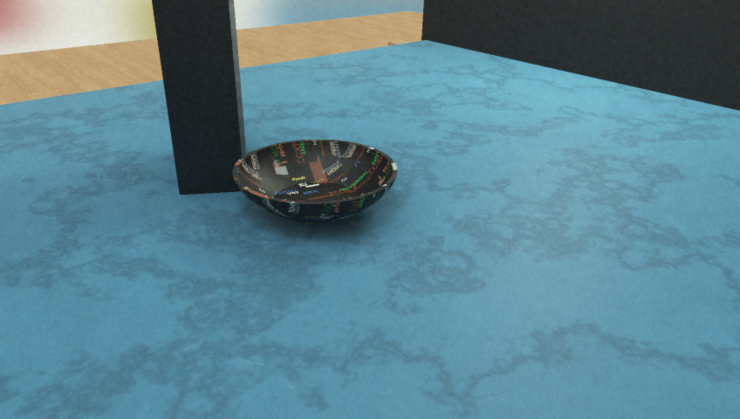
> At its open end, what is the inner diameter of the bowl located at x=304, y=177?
About 11.9 cm
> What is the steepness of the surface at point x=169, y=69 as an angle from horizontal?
About 90 deg
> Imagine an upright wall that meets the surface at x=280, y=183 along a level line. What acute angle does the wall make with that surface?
About 55 deg
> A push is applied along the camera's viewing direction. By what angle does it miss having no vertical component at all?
About 27 deg
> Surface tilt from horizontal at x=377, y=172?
About 49 deg
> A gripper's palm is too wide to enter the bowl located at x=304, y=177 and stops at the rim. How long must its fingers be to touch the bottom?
About 2.8 cm
